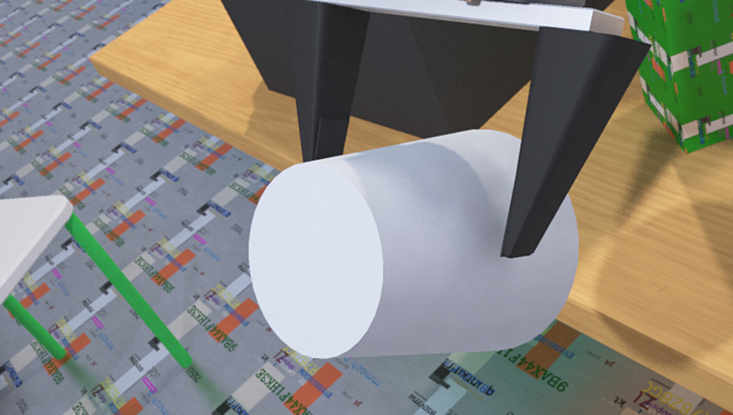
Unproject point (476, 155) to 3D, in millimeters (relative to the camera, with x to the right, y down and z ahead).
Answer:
(35, -17, 253)

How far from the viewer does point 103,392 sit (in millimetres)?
1690

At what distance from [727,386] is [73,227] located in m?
1.239

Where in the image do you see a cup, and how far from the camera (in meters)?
(406,252), 0.214 meters

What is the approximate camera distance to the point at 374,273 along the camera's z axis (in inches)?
8.29

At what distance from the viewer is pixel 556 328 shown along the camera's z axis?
1.374 m

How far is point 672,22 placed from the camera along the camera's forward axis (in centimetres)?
44.3

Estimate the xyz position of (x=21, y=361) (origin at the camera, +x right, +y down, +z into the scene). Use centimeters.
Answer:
(-81.9, 36.6, 188.2)

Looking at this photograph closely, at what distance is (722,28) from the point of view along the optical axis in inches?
17.67

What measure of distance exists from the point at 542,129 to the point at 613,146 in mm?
344

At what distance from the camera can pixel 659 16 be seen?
1.472 feet

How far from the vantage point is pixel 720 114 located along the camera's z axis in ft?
1.590

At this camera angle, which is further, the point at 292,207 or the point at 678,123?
the point at 678,123

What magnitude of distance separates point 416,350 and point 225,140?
584 millimetres

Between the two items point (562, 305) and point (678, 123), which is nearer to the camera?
point (562, 305)

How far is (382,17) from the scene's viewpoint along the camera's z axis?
1.795 feet

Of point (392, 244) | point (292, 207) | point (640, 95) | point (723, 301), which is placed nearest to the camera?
point (392, 244)

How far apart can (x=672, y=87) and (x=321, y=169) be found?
1.063 feet
